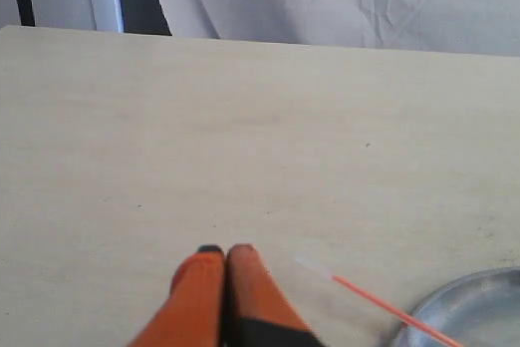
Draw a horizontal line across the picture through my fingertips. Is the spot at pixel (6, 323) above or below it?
below
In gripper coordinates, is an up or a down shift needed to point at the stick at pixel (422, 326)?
down
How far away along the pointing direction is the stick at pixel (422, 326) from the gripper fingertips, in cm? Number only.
13.7
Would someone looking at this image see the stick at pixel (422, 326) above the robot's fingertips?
no
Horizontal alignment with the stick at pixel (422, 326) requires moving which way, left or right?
right
